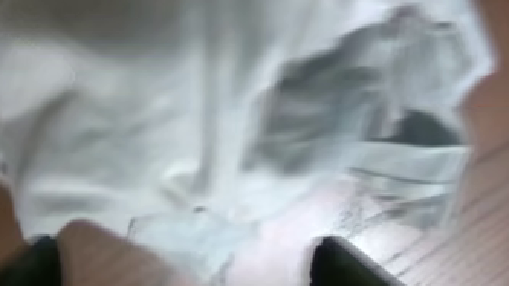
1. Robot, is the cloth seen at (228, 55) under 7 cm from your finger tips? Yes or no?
no
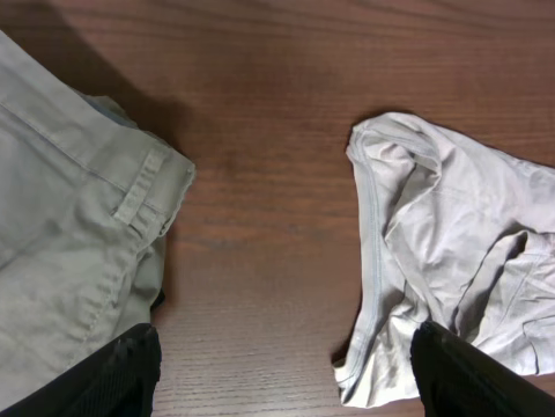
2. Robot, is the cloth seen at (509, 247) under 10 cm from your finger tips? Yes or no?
no
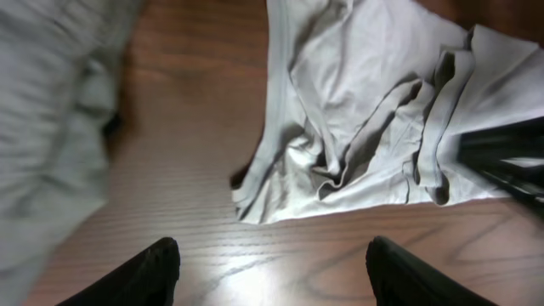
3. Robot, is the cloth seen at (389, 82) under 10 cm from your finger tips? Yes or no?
no
